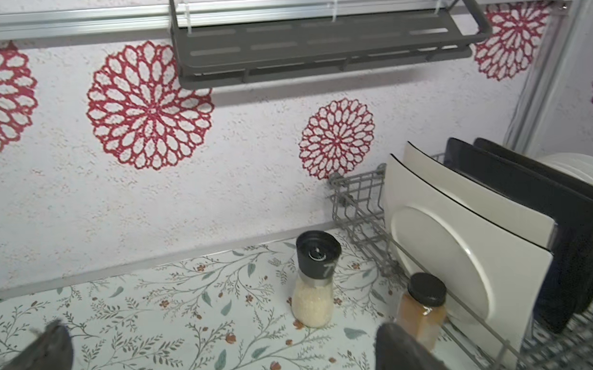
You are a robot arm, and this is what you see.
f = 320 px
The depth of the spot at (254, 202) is 67.6 centimeters.
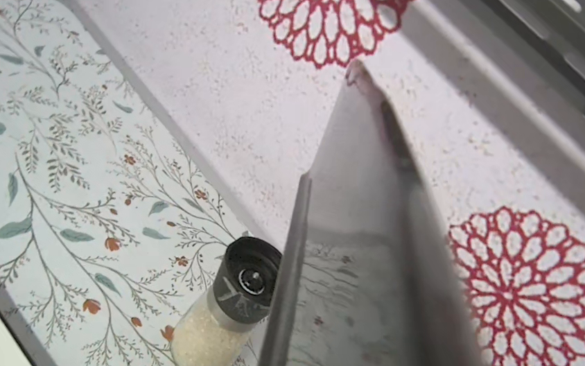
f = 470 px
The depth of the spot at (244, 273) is 35.6 centimeters.
